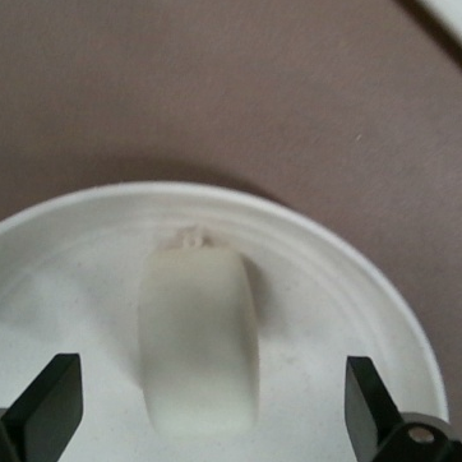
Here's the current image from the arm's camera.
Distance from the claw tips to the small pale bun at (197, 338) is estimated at 0.02 metres.
